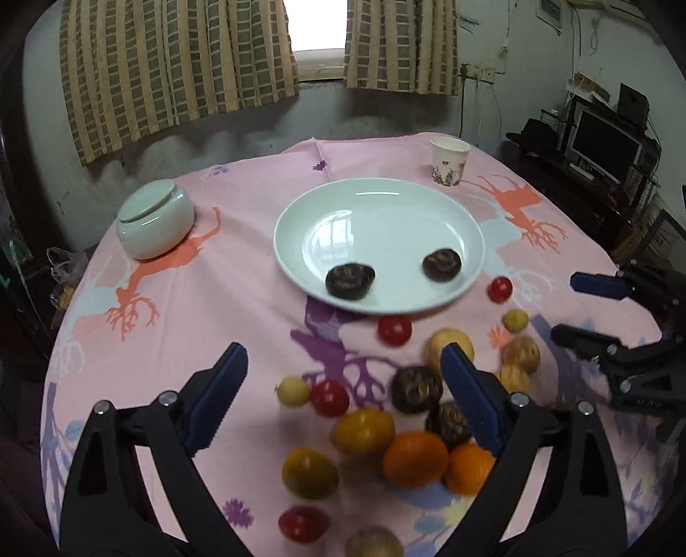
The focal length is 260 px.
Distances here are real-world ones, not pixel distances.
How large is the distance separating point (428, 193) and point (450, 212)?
0.048 metres

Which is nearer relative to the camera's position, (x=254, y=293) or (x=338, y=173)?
(x=254, y=293)

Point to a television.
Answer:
(600, 146)

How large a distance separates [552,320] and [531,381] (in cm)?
9.0

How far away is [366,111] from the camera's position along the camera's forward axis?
91.1 cm

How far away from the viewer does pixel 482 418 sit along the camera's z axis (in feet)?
0.220

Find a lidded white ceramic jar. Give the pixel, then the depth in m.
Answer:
(155, 225), 0.300 m

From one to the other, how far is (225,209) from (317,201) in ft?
0.498

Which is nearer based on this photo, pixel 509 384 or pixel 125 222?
pixel 509 384

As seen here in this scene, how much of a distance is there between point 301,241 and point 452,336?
0.690 feet

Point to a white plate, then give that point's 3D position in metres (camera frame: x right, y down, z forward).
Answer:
[386, 206], at (0.065, -0.097, 0.380)

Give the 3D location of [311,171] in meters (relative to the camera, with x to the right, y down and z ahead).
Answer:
(-0.058, -0.186, 0.462)

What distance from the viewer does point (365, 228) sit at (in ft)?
1.148

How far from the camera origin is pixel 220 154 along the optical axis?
86.7cm

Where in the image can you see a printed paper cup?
[449, 162]

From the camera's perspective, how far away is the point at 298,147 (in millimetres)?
556

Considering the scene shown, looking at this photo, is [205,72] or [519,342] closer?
[519,342]

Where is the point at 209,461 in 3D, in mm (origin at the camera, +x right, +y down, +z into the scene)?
(-111, 158, 155)

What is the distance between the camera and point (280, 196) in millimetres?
407

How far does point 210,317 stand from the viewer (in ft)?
0.832

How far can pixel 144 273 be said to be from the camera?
0.307 meters
